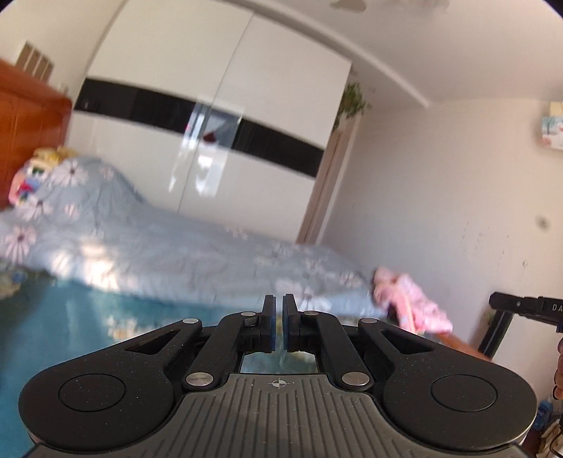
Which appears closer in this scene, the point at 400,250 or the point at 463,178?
the point at 463,178

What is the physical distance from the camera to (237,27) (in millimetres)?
1553

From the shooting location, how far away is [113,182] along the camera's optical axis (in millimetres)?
1231

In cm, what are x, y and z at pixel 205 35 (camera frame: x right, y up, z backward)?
(-56.0, 157.0, -149.4)

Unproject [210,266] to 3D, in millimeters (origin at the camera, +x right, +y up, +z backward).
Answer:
(-231, -83, -877)

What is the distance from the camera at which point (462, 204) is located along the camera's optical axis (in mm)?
1926

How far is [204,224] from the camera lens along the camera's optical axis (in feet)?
5.044

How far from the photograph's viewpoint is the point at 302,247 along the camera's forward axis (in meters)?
1.847

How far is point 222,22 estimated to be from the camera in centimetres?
149.8

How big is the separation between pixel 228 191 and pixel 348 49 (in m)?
1.753

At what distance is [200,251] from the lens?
996mm

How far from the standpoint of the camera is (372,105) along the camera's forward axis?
2.960 meters

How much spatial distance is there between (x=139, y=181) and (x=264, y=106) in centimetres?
108.8

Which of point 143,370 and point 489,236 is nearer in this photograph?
point 143,370

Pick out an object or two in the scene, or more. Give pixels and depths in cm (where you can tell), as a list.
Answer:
- bed sheet (53,335)
- pale blue floral quilt (158,243): 92.3 cm
- white sliding wardrobe (218,116): 174.8 cm
- pink garment (410,303): 95.2 cm

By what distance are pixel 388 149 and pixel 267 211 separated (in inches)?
73.42

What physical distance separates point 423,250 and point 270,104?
1.900m

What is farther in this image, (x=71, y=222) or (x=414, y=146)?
(x=414, y=146)
